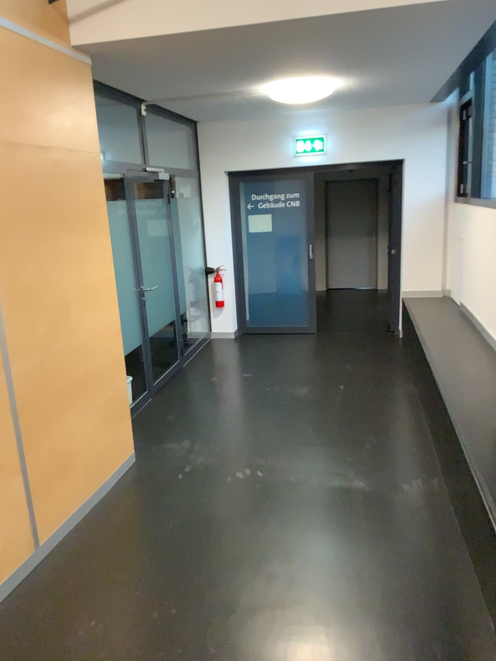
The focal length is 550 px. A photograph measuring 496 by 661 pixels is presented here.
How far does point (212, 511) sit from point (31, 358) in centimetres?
130

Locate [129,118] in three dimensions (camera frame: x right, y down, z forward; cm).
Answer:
(-99, -172, 460)

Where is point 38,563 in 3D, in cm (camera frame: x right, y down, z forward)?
(-99, 114, 258)

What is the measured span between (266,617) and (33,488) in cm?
124

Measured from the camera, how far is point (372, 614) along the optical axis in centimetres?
218

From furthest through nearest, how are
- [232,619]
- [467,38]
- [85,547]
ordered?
[467,38], [85,547], [232,619]

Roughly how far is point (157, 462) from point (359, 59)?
2.99 m

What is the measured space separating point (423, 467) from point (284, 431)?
1069mm

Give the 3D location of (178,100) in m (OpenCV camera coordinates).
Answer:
(-0.60, -1.95, 4.77)

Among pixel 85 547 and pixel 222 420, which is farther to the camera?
pixel 222 420

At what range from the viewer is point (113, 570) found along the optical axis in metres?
2.55

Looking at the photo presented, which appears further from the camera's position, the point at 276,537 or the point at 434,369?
the point at 434,369

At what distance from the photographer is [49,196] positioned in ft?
8.94

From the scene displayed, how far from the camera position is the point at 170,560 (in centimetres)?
261

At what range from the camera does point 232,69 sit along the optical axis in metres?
3.60

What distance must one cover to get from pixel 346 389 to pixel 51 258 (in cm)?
297

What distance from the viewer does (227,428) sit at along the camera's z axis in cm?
421

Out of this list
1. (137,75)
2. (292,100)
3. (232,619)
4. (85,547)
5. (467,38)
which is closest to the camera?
(232,619)

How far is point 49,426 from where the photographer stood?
108 inches

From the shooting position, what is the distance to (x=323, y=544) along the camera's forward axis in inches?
106

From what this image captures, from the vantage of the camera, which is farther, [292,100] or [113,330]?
[292,100]

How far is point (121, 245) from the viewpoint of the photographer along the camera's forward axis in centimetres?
452

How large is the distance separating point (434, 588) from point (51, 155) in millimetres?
2700
